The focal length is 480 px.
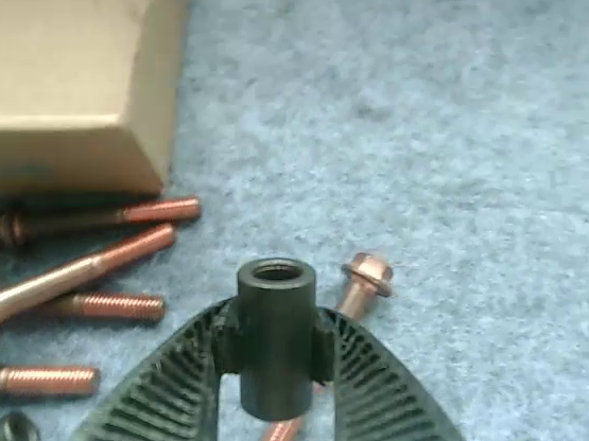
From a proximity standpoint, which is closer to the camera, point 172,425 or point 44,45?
point 172,425

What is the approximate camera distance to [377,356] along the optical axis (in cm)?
10.2

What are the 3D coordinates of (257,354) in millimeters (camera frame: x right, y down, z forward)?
(-9, 32, 113)

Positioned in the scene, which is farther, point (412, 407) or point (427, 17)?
point (427, 17)

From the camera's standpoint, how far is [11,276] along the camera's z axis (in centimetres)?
18.2

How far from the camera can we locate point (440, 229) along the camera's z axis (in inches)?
7.38

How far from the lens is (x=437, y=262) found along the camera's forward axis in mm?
183

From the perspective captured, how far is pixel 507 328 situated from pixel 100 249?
0.156 m

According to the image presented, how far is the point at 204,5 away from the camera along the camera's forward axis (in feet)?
0.729

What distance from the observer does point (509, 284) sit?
7.09 inches

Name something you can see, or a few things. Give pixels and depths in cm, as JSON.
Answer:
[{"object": "copper bolt", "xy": [365, 274], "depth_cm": 16.5}, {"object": "upright black sleeve", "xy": [275, 335], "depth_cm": 11.1}]

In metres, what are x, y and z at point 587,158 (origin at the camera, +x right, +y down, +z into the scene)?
(0.122, -0.026, 0.197)

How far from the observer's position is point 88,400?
0.552ft

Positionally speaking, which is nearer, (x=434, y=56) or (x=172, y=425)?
(x=172, y=425)

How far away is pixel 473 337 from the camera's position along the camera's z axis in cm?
17.4

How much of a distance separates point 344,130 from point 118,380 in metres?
0.129

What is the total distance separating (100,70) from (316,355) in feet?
0.415
